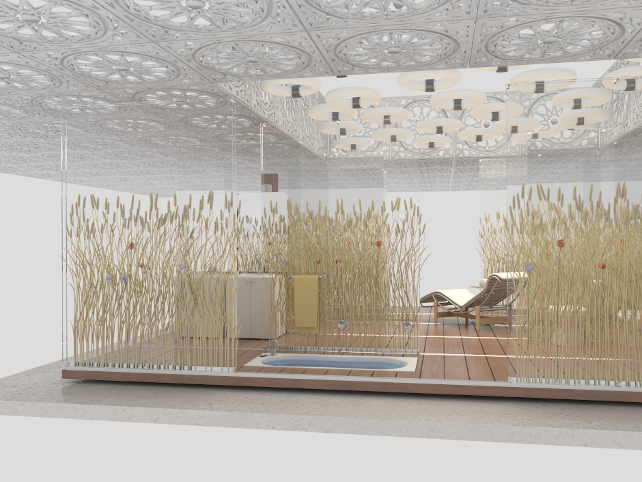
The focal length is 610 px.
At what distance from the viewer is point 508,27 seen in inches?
174

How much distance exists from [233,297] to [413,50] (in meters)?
2.77

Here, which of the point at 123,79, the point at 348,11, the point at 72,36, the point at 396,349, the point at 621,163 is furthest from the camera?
the point at 396,349

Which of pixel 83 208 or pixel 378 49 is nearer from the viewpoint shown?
pixel 378 49

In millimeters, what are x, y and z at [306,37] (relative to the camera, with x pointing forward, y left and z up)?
(4621, 107, 1549)

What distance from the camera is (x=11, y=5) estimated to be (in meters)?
3.98

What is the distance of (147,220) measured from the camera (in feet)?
19.4

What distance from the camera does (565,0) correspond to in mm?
3915

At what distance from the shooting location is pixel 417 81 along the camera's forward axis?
702cm

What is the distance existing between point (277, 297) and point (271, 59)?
2808 mm

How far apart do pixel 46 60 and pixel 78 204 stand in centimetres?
145

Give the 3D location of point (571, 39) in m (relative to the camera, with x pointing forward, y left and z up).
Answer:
(4.72, -1.96, 1.57)

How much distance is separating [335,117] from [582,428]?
18.3ft

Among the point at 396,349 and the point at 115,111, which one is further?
the point at 396,349

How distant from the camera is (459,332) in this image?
8.41 m

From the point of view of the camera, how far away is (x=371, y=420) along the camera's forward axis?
15.7 feet

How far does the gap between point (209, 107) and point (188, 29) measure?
139 centimetres

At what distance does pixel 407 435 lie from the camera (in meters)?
4.74

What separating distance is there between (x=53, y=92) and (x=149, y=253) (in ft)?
6.61

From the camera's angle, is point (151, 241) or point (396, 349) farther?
point (396, 349)

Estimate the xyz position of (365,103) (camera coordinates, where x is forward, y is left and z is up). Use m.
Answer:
(7.82, -0.58, 1.77)

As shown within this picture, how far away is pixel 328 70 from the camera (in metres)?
5.48

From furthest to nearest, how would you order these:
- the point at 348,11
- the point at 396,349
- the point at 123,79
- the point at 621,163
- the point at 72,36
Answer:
the point at 396,349
the point at 123,79
the point at 621,163
the point at 72,36
the point at 348,11
